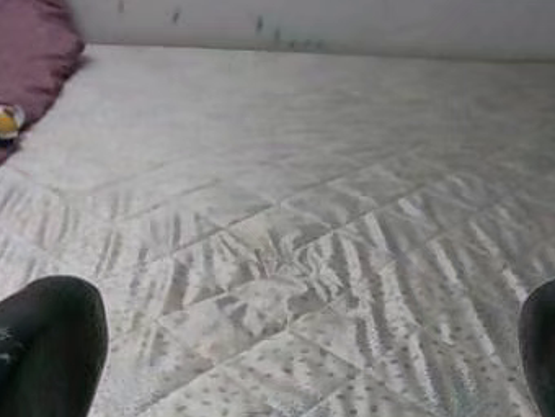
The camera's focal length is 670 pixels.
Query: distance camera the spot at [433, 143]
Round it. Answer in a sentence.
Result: The spot at [433, 143] sits 43 in from the camera.
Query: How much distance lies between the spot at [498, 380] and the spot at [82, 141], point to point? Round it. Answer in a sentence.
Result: The spot at [82, 141] lies at a distance from the spot at [498, 380] of about 28 in.
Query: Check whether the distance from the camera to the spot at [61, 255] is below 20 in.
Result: No.
